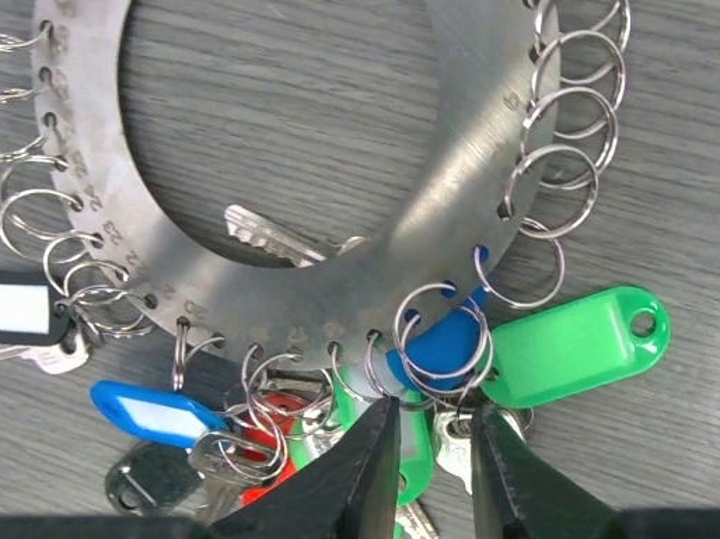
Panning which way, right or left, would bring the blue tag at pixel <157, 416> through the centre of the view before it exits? left
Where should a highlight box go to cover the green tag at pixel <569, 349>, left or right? right
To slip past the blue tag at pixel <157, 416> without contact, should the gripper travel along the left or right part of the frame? right
